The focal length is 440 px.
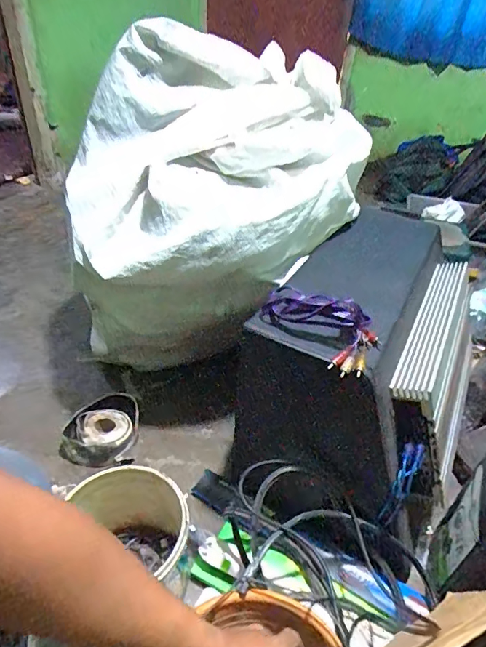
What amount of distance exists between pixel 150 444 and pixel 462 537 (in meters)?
0.569

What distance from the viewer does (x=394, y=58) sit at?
7.169 ft

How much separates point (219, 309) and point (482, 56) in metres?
2.186

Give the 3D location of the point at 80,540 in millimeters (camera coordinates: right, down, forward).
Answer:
(-111, 149, 299)

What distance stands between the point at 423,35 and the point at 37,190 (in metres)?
1.929

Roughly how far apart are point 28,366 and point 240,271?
0.621m

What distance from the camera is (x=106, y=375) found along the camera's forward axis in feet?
3.190

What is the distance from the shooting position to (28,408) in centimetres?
98.5

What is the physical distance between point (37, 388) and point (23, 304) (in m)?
0.356

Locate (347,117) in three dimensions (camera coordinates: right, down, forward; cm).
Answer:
(19.1, -37.8, 80.2)

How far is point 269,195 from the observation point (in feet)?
2.584

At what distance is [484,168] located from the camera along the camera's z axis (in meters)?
1.787

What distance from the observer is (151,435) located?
2.974ft

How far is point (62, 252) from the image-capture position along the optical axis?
137.4 centimetres

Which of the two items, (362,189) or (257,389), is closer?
(257,389)

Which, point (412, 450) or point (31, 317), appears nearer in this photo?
point (412, 450)

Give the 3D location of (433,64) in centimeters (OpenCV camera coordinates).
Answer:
(96.2, -130.6, 220.3)

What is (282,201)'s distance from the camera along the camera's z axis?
2.636ft

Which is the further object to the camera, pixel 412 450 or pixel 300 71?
pixel 300 71

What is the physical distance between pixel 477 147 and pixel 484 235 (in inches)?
23.15

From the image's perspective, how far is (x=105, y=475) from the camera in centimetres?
64.5

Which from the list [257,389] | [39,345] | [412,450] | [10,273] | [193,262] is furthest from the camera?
[10,273]

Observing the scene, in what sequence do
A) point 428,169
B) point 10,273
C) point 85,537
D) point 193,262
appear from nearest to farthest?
point 85,537 → point 193,262 → point 10,273 → point 428,169
